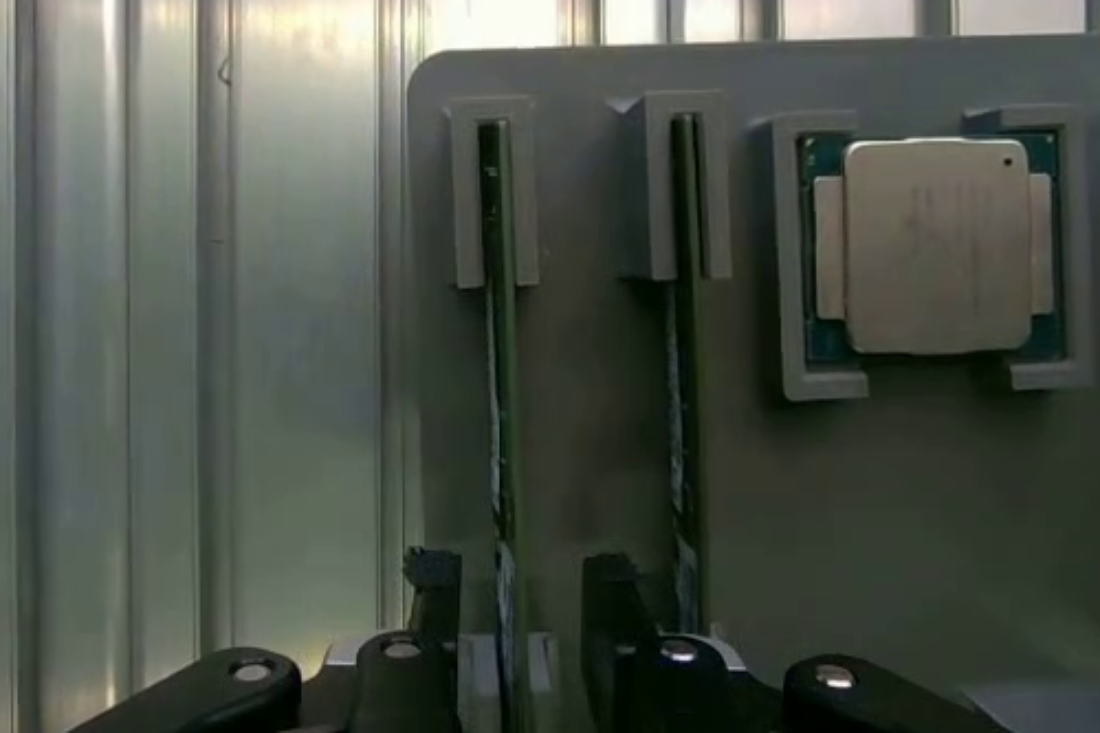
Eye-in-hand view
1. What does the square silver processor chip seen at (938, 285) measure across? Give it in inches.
1.5
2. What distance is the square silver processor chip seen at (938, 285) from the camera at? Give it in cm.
17.2
